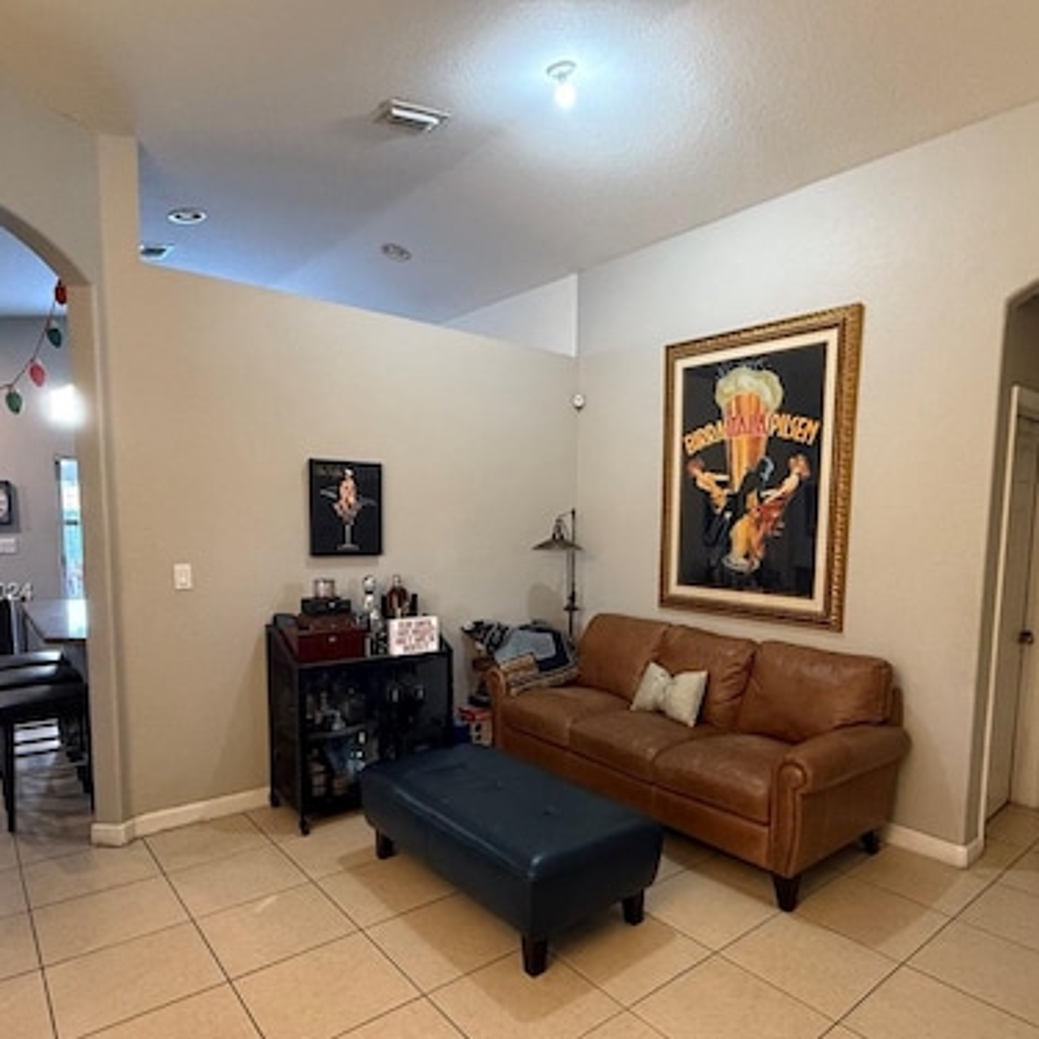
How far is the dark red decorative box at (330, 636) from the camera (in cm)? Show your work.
Opposite edges: (285, 635), (367, 635)
Physical span ≈ 40.2 cm
Span in pixels = 367 - 285 = 82 px
Focal length ≈ 710 px
Distance from the camera = focal length * physical span / span in pixels = 710 * 40.2 / 82 = 348.1 cm
